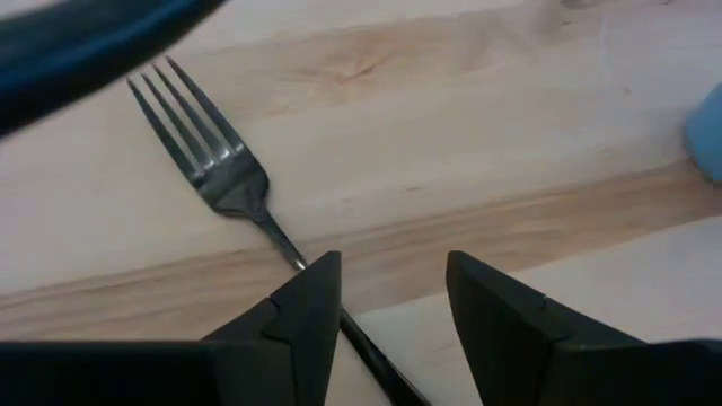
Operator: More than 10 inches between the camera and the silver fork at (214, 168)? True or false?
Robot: false
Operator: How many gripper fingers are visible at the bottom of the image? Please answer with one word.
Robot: Two
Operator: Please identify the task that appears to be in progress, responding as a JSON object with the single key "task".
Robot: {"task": "picking up a fork from a wooden surface"}
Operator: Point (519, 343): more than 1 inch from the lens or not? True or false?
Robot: true
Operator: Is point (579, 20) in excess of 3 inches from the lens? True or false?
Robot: true
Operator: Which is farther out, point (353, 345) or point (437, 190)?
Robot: point (437, 190)
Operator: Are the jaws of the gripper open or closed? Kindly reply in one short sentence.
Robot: The jaws of the gripper are open.
